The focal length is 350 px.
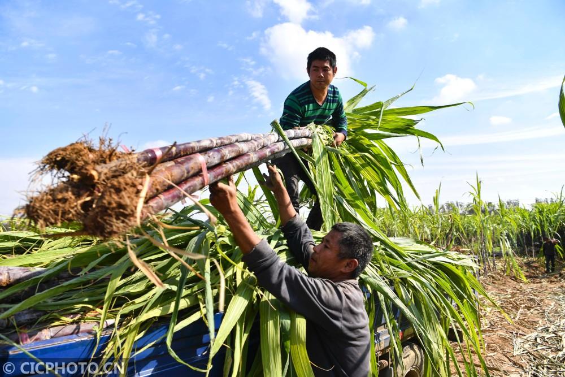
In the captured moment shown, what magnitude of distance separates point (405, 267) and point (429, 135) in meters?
1.35

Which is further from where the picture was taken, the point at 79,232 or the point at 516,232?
the point at 516,232

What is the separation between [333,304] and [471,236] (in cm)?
1074

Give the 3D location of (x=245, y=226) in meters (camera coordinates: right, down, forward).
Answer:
(-0.16, 0.17, 1.58)

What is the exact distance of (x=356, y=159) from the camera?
3.02 metres

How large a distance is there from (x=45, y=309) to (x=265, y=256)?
2.87 feet

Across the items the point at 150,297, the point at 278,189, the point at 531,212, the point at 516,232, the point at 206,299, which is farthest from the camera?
the point at 531,212

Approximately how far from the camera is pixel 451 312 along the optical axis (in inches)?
97.0

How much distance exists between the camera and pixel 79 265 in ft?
5.48

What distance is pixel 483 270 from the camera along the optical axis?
824 cm

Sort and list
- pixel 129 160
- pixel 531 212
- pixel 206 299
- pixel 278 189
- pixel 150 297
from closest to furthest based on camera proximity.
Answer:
1. pixel 129 160
2. pixel 206 299
3. pixel 150 297
4. pixel 278 189
5. pixel 531 212

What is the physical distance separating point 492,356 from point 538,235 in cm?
1142

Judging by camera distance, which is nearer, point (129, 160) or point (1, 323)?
point (129, 160)

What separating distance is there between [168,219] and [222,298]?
57.4 inches

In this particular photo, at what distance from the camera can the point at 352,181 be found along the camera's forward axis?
2.70 metres

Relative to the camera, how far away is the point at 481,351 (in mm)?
4156

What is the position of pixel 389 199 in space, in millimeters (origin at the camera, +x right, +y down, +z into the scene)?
(899, 95, 2979)

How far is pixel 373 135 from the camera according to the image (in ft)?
10.2

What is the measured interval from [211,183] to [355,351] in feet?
3.52

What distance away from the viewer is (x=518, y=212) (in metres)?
12.8

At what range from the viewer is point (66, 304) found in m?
1.41

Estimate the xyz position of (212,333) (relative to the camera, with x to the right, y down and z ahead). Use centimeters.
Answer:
(-23, 48, 117)
